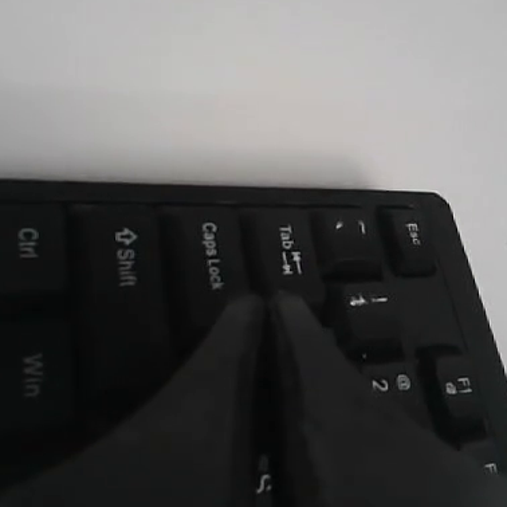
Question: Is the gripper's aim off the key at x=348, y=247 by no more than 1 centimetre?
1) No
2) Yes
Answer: 1) No

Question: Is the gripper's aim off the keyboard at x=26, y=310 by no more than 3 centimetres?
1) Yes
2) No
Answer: 2) No

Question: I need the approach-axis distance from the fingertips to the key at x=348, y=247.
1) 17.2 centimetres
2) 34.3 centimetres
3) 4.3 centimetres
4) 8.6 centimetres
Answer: 3) 4.3 centimetres

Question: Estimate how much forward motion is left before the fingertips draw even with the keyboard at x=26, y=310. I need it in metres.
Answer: 0.007 metres

